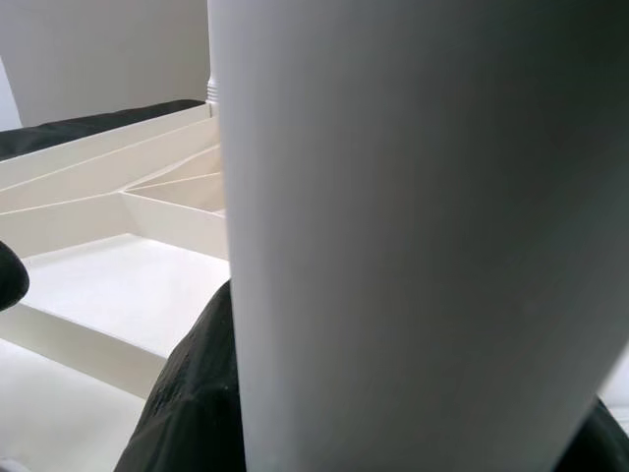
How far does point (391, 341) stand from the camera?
0.187 ft

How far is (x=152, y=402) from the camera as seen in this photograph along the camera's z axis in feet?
0.22

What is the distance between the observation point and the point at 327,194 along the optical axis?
52 millimetres

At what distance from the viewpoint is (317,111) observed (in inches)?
1.95

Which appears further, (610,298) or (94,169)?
(94,169)

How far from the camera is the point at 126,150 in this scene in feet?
1.25

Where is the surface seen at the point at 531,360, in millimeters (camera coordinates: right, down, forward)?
(32, 19, 58)

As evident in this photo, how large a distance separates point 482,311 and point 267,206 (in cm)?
3.3

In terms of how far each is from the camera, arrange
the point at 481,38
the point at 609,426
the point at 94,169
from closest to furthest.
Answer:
1. the point at 481,38
2. the point at 609,426
3. the point at 94,169

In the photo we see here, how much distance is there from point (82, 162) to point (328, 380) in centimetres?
35.6

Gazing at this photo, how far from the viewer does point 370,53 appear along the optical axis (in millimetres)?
45

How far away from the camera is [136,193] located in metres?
0.31

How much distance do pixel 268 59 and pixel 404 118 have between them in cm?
1.9

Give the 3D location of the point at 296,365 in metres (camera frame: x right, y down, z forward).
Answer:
(-0.003, 0.021, 0.063)

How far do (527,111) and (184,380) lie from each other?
0.06 m

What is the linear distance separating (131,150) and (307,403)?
1.253ft

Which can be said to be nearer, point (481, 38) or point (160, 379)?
point (481, 38)

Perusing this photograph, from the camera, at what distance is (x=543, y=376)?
2.37 inches

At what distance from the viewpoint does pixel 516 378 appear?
59 mm

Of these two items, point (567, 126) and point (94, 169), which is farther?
point (94, 169)

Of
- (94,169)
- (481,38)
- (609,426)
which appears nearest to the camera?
(481,38)

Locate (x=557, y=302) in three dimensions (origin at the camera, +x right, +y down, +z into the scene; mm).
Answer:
(34, 10, 55)
